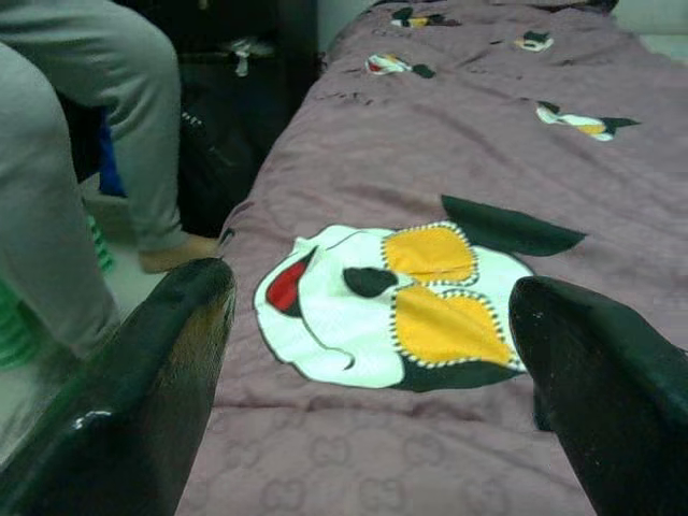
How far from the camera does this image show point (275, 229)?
361 millimetres

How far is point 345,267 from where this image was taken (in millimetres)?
309

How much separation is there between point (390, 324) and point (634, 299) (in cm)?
15.7

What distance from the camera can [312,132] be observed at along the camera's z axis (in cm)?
52.6

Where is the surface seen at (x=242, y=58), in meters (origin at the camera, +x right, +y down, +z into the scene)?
(-0.235, -0.458, 1.012)

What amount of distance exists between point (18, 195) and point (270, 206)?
1.111 feet

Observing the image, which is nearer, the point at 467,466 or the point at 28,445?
the point at 28,445

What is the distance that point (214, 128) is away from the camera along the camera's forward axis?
3.335 ft

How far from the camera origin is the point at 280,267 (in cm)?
31.9

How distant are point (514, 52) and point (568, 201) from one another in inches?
23.63

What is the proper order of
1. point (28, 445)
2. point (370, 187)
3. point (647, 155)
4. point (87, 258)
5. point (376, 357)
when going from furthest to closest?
point (87, 258) > point (647, 155) > point (370, 187) > point (376, 357) > point (28, 445)

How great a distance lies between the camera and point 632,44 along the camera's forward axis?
888 millimetres

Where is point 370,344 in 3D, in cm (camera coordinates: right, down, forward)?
(1.5, 4.9, 24.6)

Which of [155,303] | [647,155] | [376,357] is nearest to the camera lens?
[155,303]

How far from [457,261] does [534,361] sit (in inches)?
8.91

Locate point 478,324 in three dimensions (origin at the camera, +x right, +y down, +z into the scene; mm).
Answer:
(78, 39, 254)

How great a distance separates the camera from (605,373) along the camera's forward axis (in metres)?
0.07

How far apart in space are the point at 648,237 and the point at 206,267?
14.16 inches

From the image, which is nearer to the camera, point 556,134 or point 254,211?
point 254,211

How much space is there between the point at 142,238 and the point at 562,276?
34.16 inches

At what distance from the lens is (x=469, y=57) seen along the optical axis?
32.08 inches

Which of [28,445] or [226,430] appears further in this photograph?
[226,430]

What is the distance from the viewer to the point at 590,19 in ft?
3.42
